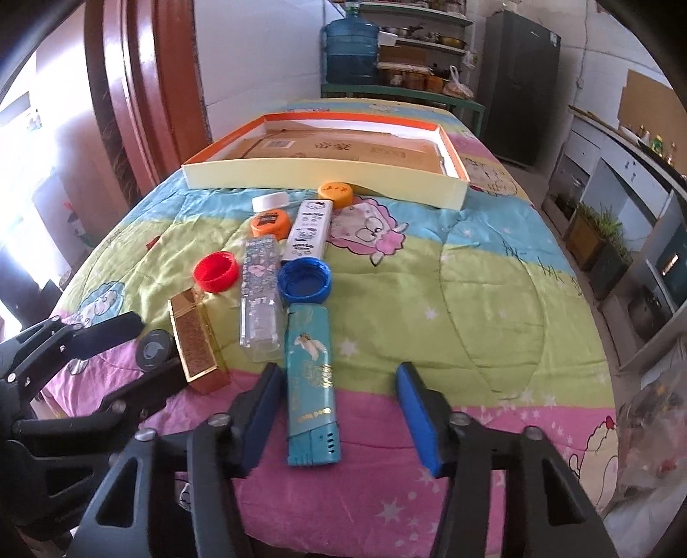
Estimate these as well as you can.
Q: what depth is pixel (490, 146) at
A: It's roughly 172.8 cm from the lens.
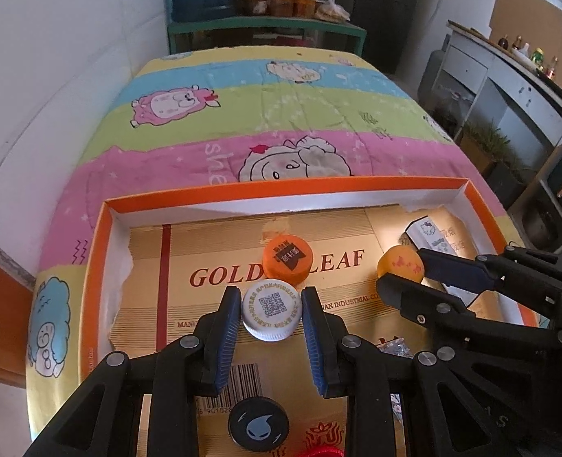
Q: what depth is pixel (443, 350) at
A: It's roughly 6.7 cm from the lens.
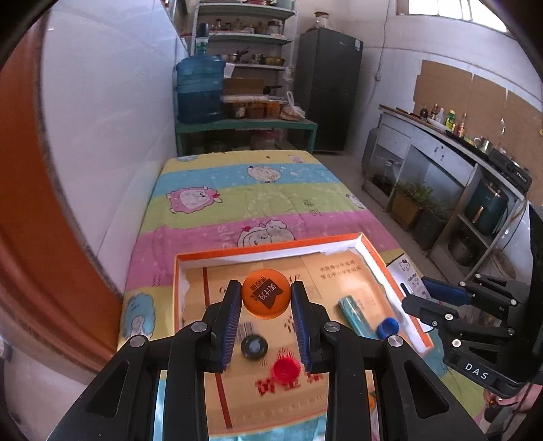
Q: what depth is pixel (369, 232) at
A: It's roughly 39.6 cm from the lens.
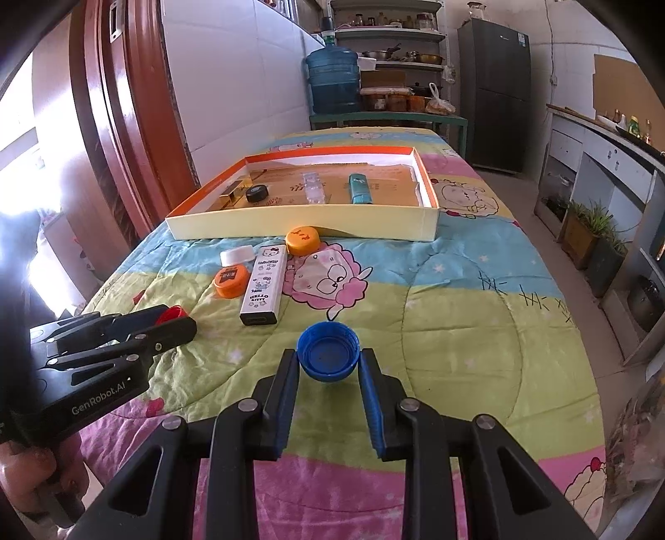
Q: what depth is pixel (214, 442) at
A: It's roughly 5.7 cm from the lens.
